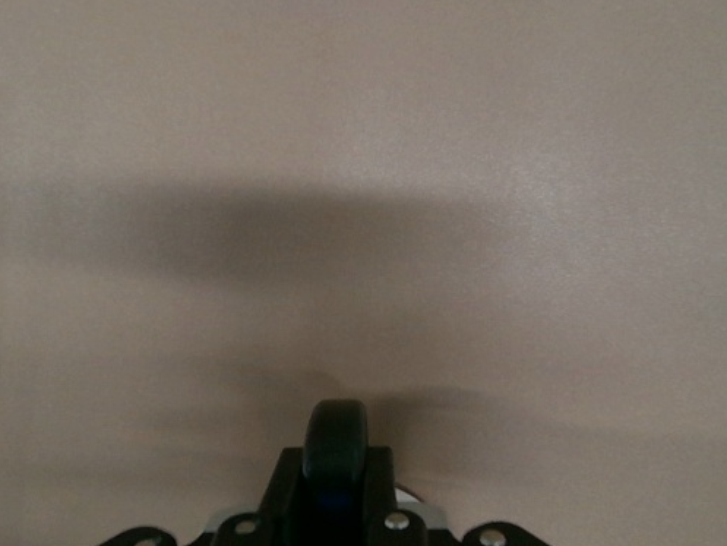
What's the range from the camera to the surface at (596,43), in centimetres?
Close to 19.1 cm.
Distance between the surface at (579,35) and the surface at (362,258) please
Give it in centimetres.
Around 10.7 cm.
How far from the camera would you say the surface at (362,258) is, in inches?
Somewhere near 8.0 in.
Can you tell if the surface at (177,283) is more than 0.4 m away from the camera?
No.
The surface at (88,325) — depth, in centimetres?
I'd estimate 21.1 cm.
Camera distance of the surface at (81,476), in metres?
Roughly 0.216 m.
